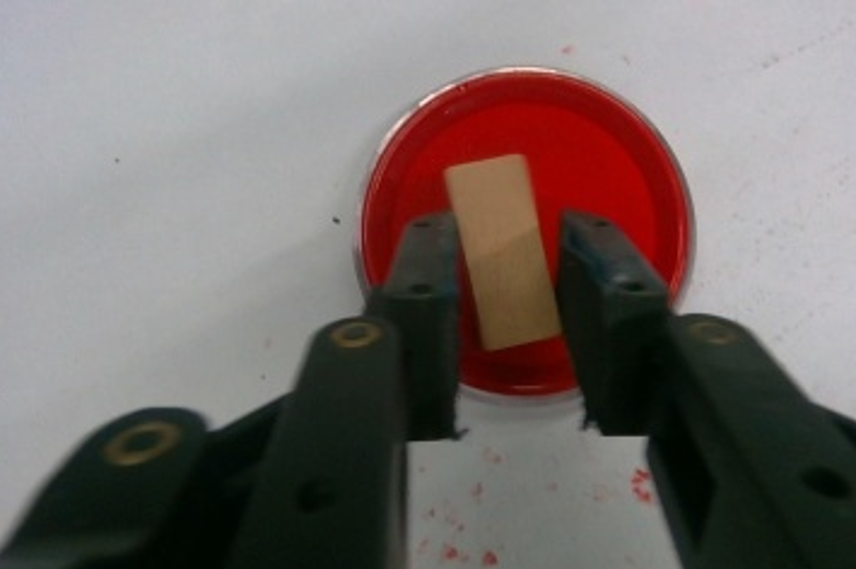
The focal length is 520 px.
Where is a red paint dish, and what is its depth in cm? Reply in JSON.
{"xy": [531, 112], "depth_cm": 12.3}
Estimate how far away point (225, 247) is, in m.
0.14
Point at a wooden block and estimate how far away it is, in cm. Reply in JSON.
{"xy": [488, 184], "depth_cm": 10.2}
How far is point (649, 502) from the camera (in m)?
0.13
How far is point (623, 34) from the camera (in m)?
0.14
